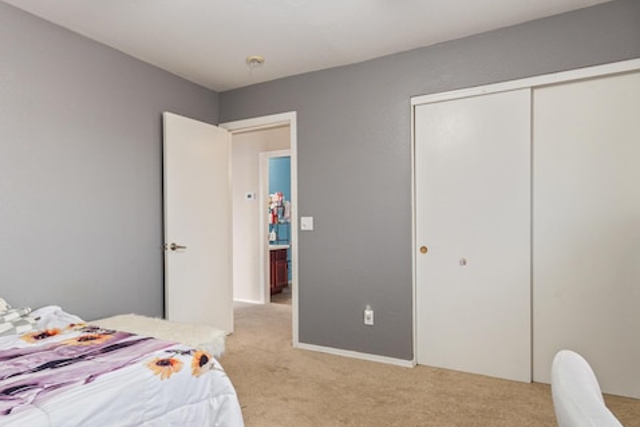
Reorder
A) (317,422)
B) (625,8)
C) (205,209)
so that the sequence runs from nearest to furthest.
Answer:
(317,422)
(625,8)
(205,209)

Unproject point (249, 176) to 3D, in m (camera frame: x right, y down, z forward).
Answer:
(-1.05, -0.54, 6.07)

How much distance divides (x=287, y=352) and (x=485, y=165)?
2168mm

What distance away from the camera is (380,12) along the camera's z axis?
107 inches

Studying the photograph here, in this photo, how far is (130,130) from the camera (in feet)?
10.3

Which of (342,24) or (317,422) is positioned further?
(342,24)

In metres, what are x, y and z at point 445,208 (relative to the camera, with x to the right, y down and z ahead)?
(0.92, -0.03, 3.17)

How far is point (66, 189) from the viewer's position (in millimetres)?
2647

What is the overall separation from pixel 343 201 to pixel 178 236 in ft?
4.66

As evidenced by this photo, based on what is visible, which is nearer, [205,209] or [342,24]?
[342,24]

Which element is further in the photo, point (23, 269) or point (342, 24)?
point (342, 24)

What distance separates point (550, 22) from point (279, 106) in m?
2.09

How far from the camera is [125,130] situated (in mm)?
3099

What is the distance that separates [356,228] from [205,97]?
1.95 metres

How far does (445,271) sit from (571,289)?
79 cm

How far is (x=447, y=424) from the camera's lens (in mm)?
2270

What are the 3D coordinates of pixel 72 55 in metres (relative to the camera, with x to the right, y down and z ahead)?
(-1.68, -1.07, 2.75)

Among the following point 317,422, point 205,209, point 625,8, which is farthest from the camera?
point 205,209

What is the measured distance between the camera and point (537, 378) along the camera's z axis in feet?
9.50

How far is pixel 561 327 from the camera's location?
2.84m

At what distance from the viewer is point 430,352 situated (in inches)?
126

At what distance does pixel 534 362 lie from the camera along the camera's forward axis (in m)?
2.90

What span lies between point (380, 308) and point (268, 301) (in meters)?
2.83
